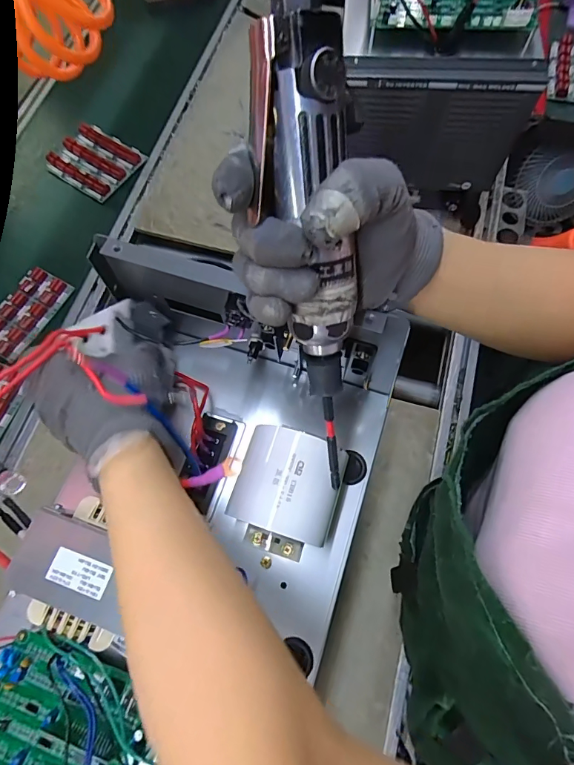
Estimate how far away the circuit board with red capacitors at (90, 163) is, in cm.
84.1
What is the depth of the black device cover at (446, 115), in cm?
60.9
